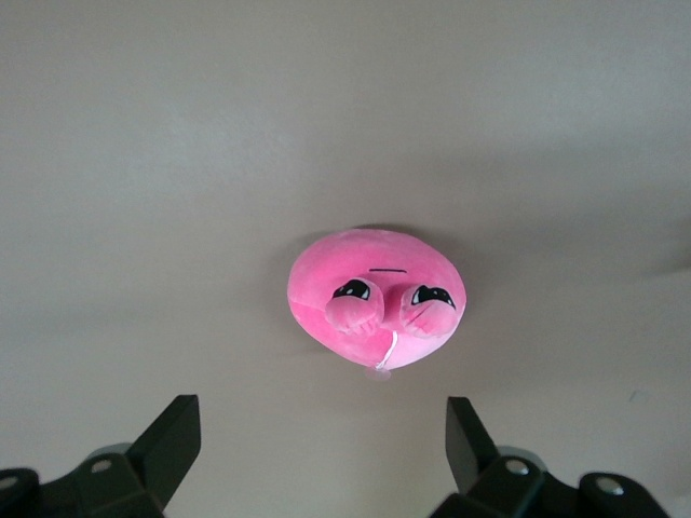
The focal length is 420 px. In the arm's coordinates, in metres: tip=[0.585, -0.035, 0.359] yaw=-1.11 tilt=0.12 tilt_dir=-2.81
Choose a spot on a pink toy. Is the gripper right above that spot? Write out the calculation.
Pink toy: at (375, 294)
Going straight down, the gripper lands at: (341, 276)
Gap right in the picture ≈ 0.029 m
Gap up in the picture ≈ -0.004 m
Picture right, in the arm's axes = (cos(yaw), sin(yaw)) = (cos(-1.11), sin(-1.11)) = (0.445, -0.896)
Picture up, in the arm's axes = (-sin(yaw), cos(yaw)) = (0.896, 0.445)
Move = gap right · picture right + gap up · picture up = 0.029 · (0.445, -0.896) + (-0.004) · (0.896, 0.445) = (0.009, -0.028) m
New position = tip + move = (0.585, -0.035) + (0.009, -0.028) = (0.594, -0.063) m
Distance to move = √(0.009² + (-0.028)²) = 0.029 m
Lined up (within 0.02 m)? 0.029 ≥ 0.02, so no
